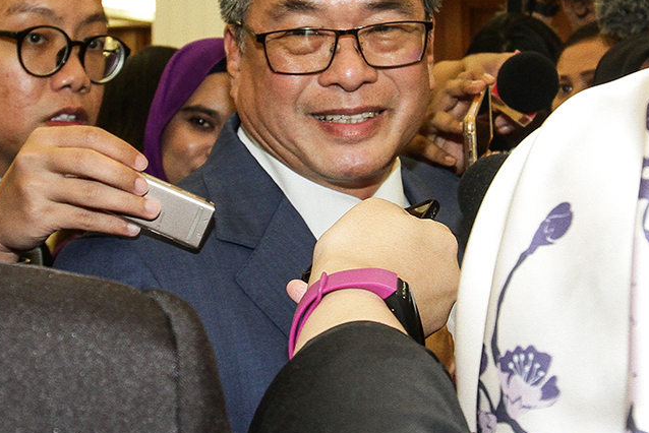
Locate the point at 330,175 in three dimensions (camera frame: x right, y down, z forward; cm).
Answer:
(1, -6, 138)

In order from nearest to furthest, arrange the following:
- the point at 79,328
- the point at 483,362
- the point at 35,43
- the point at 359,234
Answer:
the point at 79,328, the point at 483,362, the point at 359,234, the point at 35,43

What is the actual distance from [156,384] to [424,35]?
1121mm

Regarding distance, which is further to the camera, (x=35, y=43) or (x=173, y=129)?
(x=173, y=129)

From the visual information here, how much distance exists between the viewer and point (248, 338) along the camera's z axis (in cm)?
117

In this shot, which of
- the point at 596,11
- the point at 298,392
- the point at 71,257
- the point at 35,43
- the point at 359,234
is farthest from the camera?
the point at 596,11

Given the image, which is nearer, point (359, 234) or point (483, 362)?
point (483, 362)

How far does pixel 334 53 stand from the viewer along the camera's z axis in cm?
135

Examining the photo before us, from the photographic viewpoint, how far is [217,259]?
1228 millimetres

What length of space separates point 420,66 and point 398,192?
0.71ft

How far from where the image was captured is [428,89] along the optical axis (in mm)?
1465

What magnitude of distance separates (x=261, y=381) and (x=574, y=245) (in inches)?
25.6

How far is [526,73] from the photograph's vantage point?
138cm

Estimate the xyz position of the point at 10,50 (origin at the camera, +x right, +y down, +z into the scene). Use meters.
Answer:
(-0.58, -0.31, 1.64)

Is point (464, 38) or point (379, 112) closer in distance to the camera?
point (379, 112)

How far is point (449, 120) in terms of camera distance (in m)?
1.64

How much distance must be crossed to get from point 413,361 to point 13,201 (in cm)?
70

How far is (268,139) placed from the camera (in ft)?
4.61

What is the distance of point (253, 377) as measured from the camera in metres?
1.14

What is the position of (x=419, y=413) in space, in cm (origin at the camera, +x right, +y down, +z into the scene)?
(5, 10, 48)

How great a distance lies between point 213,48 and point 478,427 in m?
1.70

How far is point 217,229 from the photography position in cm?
126

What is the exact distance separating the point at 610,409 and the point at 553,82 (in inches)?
36.3
